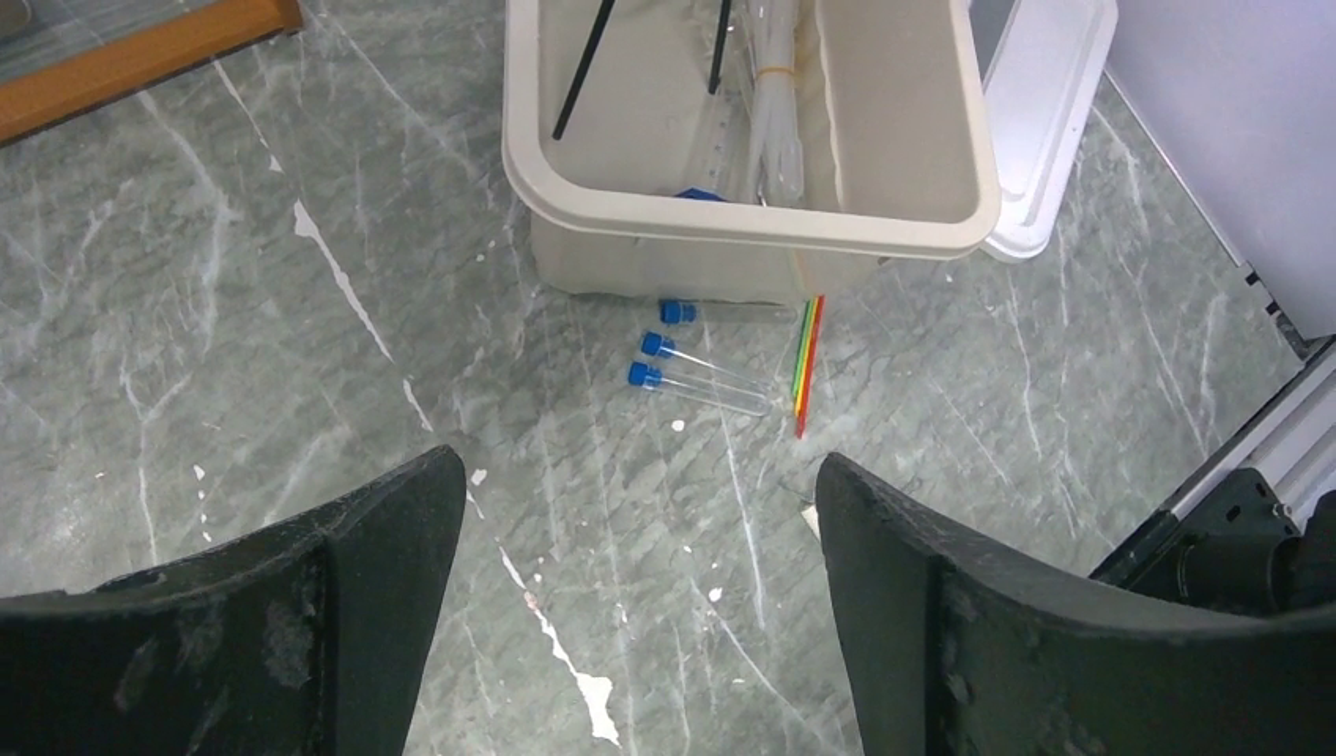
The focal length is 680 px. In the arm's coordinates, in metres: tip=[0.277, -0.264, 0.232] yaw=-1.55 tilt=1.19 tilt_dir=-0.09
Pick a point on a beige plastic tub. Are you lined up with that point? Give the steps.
Beige plastic tub: pixel (892, 125)
Going straight down, the gripper lands at: (539, 530)
Offset right in the picture ~ 0.160 m
Offset up in the picture ~ 0.208 m
Picture right, in the arm's axes = (cos(yaw), sin(yaw)) = (cos(-1.55), sin(-1.55)) = (0.021, -1.000)
Picture up, in the arm's axes = (-sin(yaw), cos(yaw)) = (1.000, 0.021)
Move = offset right * picture right + offset up * picture up = 0.160 * (0.021, -1.000) + 0.208 * (1.000, 0.021) = (0.211, -0.156) m
Target = tip + move = (0.277, -0.264) + (0.211, -0.156) = (0.488, -0.420) m
Distance to move = sqrt(0.211**2 + (-0.156)**2) = 0.262 m
Lined up (within 0.02 m)? 0.262 >= 0.02, so no
